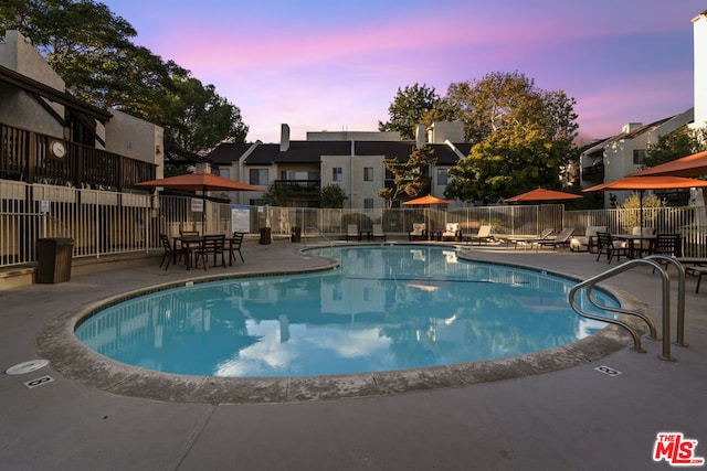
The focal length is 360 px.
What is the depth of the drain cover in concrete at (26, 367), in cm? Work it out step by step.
Endpoints: (5, 373), (48, 361)
Actual size ≈ 39.5 cm
Size in pixels = √((48 - 5)² + (373 - 361)²) = 45 px
Distance = focal length · actual size / size in pixels = 360 · 39.5 / 45 = 316.0 cm
